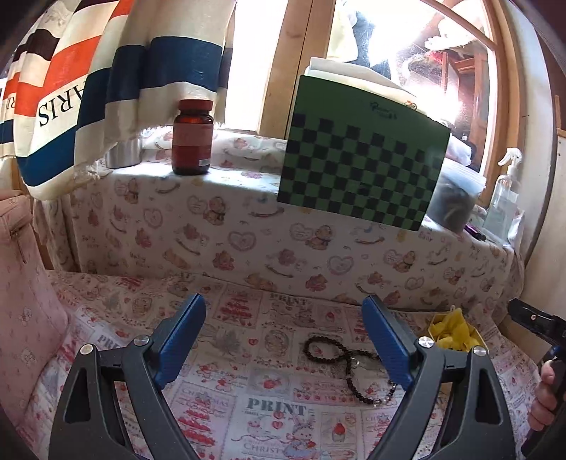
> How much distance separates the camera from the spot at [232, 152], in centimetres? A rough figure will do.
Somewhere near 32 centimetres.
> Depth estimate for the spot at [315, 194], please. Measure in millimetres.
About 213 millimetres from the camera.
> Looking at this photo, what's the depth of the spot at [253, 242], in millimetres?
That's 270 millimetres.
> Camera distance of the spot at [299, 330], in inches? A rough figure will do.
10 inches or so.
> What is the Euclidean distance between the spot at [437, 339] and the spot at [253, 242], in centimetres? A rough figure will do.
Around 29 centimetres.
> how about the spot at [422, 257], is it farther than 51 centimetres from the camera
no
